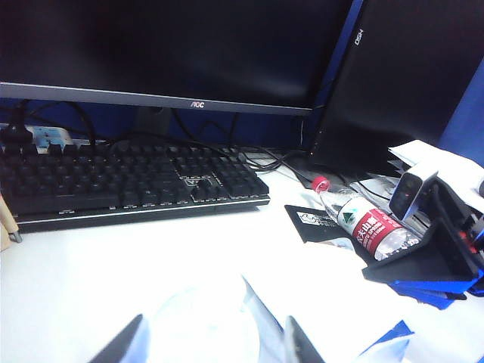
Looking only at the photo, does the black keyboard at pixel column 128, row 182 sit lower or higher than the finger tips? Higher.
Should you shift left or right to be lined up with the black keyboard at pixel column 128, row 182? Left.
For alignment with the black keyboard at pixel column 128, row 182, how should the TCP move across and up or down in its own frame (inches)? 6.0 in to the left, 5.5 in down.
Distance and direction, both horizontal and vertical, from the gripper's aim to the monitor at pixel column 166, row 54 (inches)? 4.0 in to the left, 0.3 in up.
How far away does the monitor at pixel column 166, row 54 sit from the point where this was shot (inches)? Around 17.9 in.
